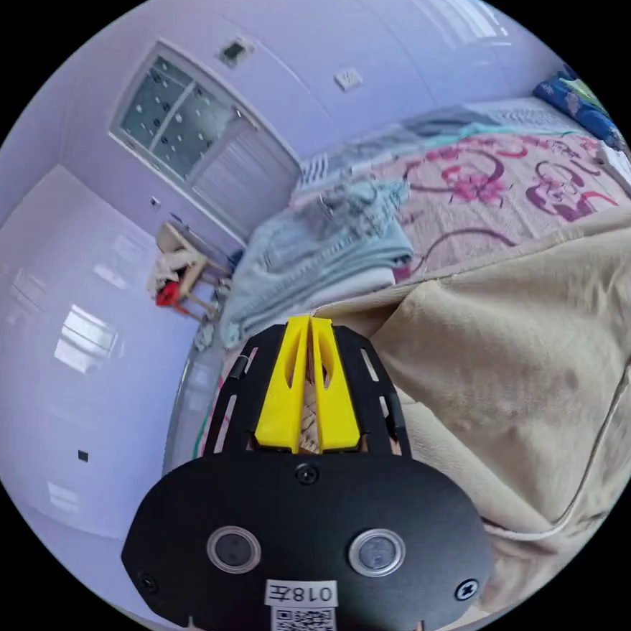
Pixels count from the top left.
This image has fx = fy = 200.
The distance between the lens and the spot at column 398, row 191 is 38cm.
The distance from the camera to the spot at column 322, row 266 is 44cm.
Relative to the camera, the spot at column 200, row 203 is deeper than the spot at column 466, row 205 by 164cm.
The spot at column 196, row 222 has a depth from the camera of 225cm.
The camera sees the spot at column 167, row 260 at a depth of 234cm.
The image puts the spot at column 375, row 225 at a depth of 39cm.
